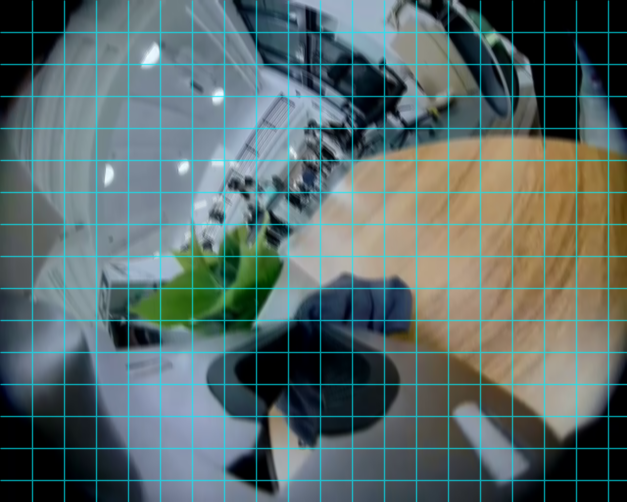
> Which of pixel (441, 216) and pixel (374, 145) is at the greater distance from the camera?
pixel (374, 145)
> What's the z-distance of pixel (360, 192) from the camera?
approximately 36.2 centimetres
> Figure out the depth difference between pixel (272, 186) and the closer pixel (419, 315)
approximately 128.6 centimetres
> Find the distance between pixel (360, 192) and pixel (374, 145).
approximately 279.4 centimetres
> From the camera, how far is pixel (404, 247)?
approximately 15.0 centimetres
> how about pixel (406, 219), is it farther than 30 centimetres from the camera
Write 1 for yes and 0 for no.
0
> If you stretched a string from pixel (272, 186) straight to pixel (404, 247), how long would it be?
approximately 145.4 centimetres
